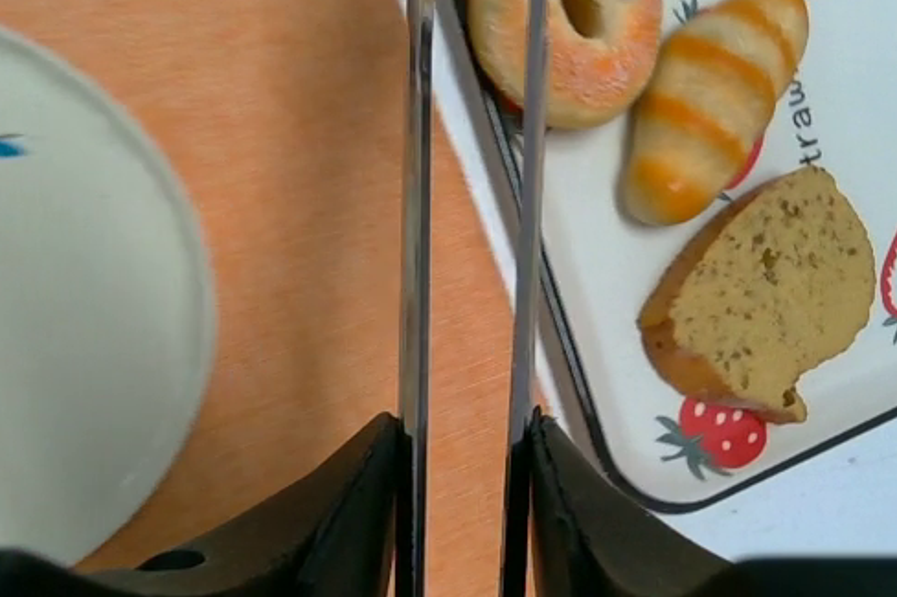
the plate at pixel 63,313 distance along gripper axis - 8.7 centimeters
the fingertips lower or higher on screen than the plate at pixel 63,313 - lower
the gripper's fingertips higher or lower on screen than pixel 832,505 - higher
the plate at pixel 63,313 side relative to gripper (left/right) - left
